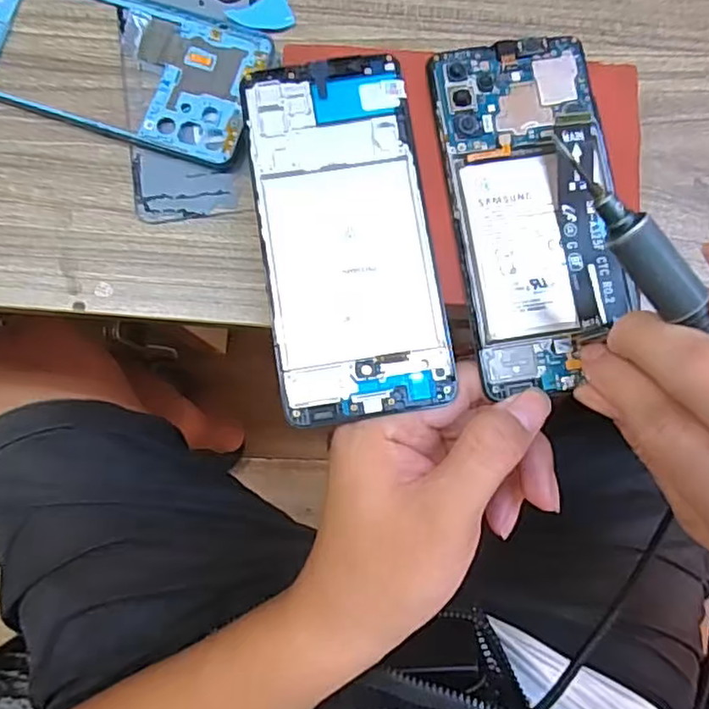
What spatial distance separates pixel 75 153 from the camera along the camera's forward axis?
31.0cm

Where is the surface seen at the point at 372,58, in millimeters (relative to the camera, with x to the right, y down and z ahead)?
(8, -130, 271)

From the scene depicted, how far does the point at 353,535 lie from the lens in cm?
25.1

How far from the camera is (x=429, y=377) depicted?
0.256 meters

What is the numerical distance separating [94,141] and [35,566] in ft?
0.993

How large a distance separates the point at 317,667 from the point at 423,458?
97 millimetres

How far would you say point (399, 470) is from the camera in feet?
0.824

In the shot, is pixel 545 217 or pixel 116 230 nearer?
pixel 545 217

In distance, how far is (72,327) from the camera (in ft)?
1.723

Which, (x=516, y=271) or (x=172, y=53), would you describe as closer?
(x=516, y=271)

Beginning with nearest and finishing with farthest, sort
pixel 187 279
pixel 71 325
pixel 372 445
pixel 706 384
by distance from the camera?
pixel 706 384
pixel 372 445
pixel 187 279
pixel 71 325

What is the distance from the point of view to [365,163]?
26.5 cm

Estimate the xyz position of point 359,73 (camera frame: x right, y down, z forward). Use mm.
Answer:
(2, -123, 271)

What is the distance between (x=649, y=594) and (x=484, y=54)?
0.362 meters

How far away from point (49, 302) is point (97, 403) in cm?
21.1

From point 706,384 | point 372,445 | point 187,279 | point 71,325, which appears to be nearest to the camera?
point 706,384

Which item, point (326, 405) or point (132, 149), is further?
point (132, 149)

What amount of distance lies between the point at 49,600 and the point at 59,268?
253 mm

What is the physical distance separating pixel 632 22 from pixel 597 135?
106 mm

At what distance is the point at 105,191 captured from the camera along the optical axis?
30.8 centimetres

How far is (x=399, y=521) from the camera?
0.796 feet

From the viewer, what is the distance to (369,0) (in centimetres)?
32.2

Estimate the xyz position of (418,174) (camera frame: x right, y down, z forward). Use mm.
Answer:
(27, -78, 266)
